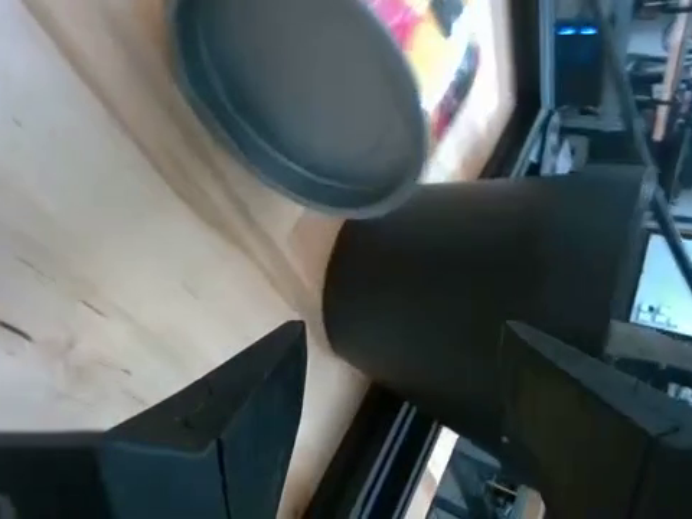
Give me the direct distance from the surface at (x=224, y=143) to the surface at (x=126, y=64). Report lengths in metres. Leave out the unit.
0.030

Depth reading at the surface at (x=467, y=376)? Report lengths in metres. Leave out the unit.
0.150

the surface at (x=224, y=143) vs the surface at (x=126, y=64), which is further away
surface at (x=224, y=143)

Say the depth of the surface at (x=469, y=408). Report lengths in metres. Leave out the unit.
0.152

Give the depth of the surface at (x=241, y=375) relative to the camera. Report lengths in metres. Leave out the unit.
0.075

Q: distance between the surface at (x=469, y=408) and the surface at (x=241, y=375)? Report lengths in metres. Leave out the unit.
0.101

